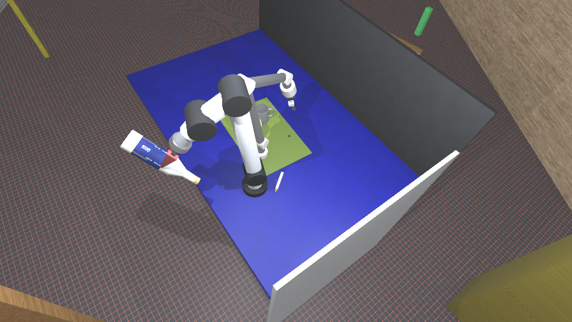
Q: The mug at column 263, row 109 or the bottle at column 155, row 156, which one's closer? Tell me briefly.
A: Closer: the bottle
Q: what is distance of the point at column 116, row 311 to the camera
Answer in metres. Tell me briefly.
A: Around 1.98 m.
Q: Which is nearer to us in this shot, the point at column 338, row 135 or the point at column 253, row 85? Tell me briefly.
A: the point at column 253, row 85
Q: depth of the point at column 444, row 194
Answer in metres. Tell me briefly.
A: Roughly 2.66 m from the viewpoint.
